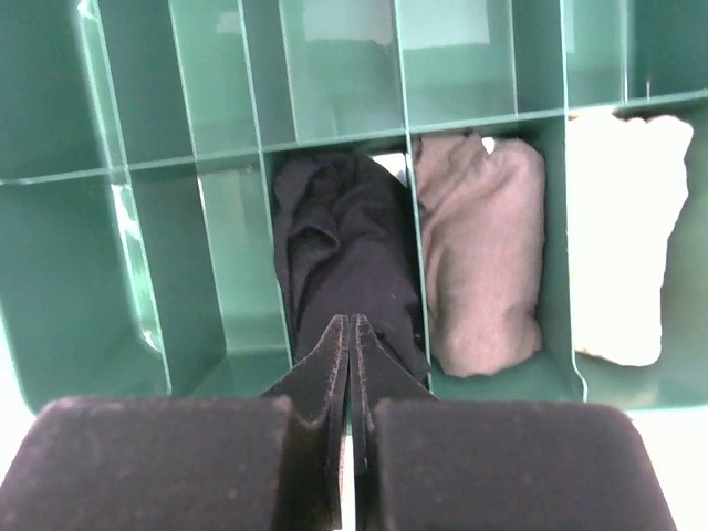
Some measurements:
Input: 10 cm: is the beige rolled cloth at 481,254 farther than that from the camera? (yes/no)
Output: Yes
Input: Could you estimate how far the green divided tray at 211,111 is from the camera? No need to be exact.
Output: 24 cm
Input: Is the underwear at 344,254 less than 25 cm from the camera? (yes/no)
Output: Yes
